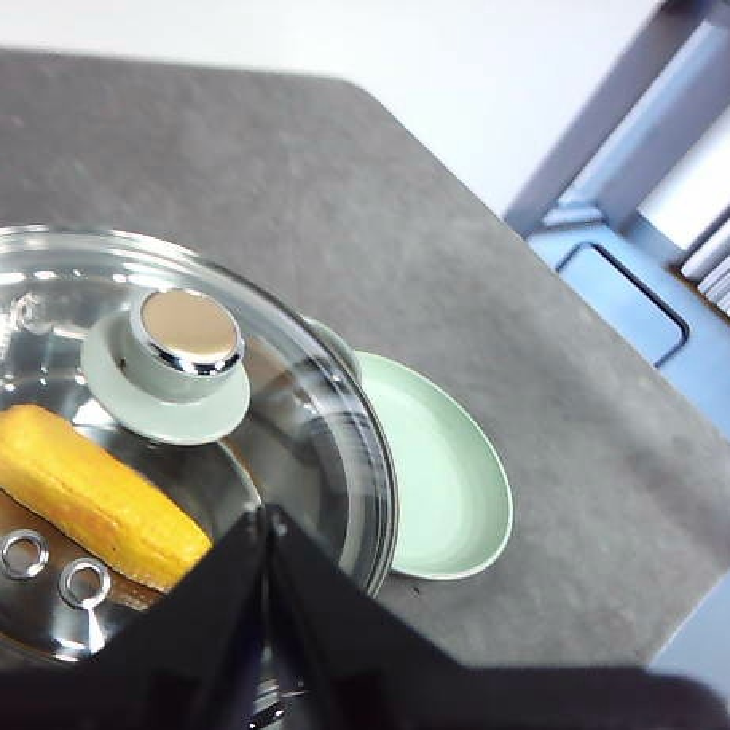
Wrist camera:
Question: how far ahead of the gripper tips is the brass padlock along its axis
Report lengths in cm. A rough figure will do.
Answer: There isn't a brass padlock in this view.

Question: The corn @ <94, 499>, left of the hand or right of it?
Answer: left

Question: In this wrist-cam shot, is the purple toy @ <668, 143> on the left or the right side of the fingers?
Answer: I can't find the purple toy in this picture.

